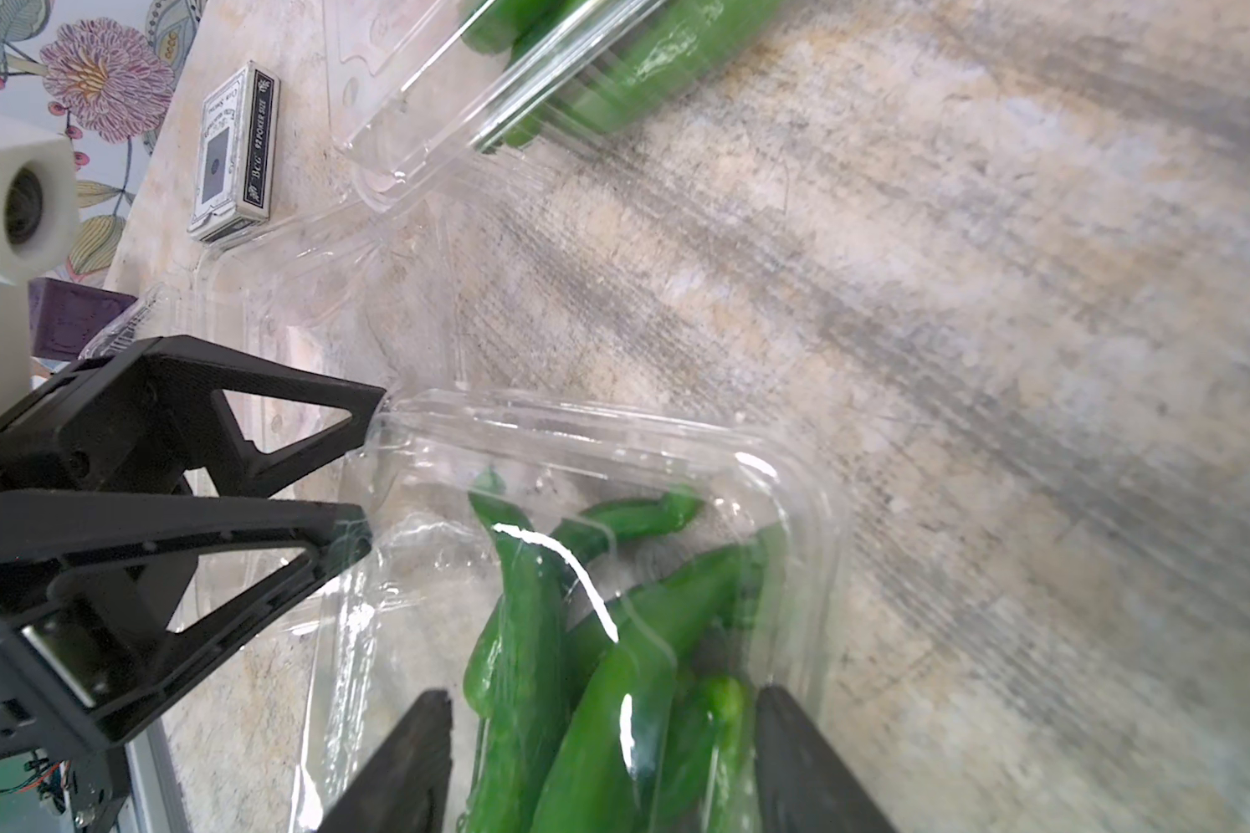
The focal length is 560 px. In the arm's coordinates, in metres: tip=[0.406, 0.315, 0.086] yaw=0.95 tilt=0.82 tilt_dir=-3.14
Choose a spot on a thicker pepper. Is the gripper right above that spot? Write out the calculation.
Thicker pepper: at (604, 769)
Where the gripper would land: (744, 648)
Offset right in the image ≈ -0.013 m
Offset up in the image ≈ -0.014 m
Image right, in the arm's axes = (cos(yaw), sin(yaw)) = (cos(0.95), sin(0.95)) = (0.582, 0.813)
Image up, in the arm's axes = (-sin(yaw), cos(yaw)) = (-0.813, 0.582)
Move = offset right × image right + offset up × image up = -0.013 × (0.582, 0.813) + (-0.014) × (-0.813, 0.582) = (0.004, -0.019) m
Goal = tip + move = (0.406, 0.315) + (0.004, -0.019) = (0.410, 0.296) m
Length of the move = √(0.004² + (-0.019)²) = 0.019 m
Lined up (within 0.02 m)? 0.019 < 0.02, so yes
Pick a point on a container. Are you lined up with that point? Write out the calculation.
Container: at (431, 2)
Where the gripper would land: (744, 648)
Offset right in the image ≈ -0.139 m
Offset up in the image ≈ 0.258 m
Image right, in the arm's axes = (cos(yaw), sin(yaw)) = (cos(0.95), sin(0.95)) = (0.582, 0.813)
Image up, in the arm's axes = (-sin(yaw), cos(yaw)) = (-0.813, 0.582)
Move = offset right × image right + offset up × image up = -0.139 × (0.582, 0.813) + 0.258 × (-0.813, 0.582) = (-0.291, 0.037) m
Goal = tip + move = (0.406, 0.315) + (-0.291, 0.037) = (0.115, 0.352) m
Length of the move = √((-0.291)² + 0.037²) = 0.293 m
Lined up (within 0.02 m)? 0.293 ≥ 0.02, so no
